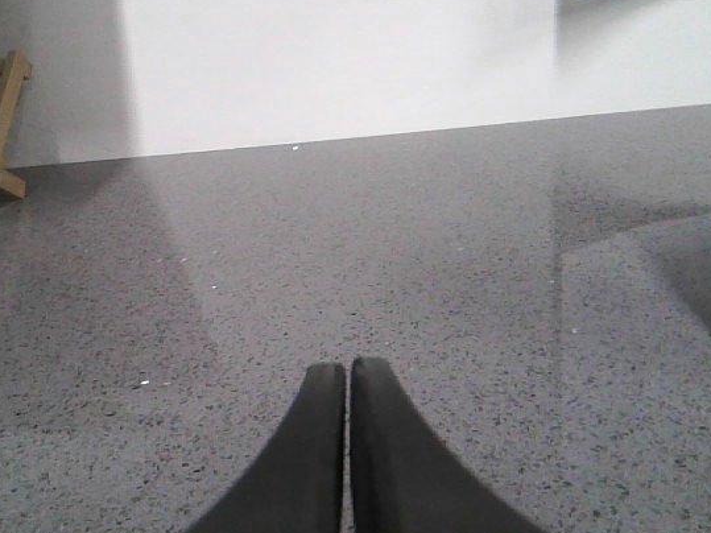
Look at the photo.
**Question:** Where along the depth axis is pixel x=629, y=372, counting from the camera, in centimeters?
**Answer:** Around 28.6 centimeters

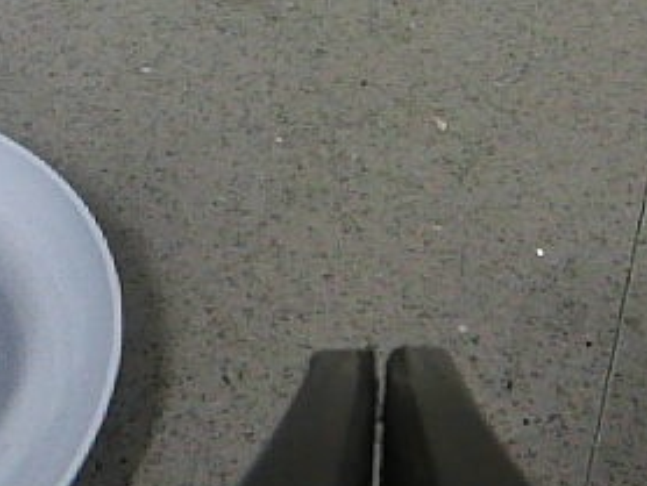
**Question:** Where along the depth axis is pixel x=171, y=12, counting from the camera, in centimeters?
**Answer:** Around 51.1 centimeters

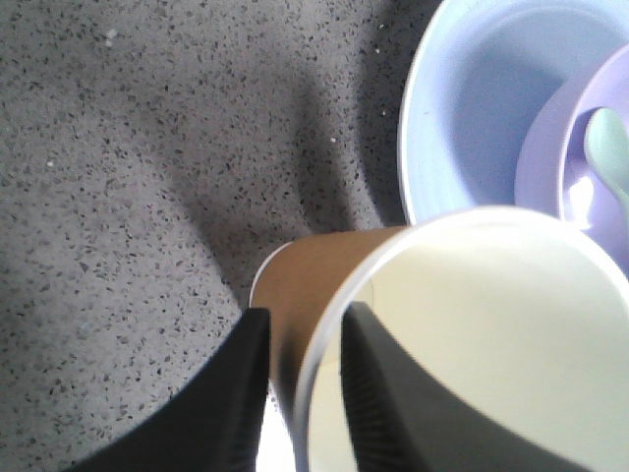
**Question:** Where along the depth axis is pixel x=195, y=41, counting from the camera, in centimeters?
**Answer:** Around 20.1 centimeters

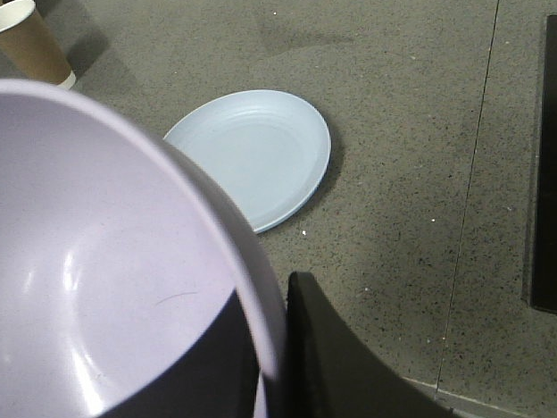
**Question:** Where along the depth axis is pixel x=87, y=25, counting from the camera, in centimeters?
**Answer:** Around 83.6 centimeters

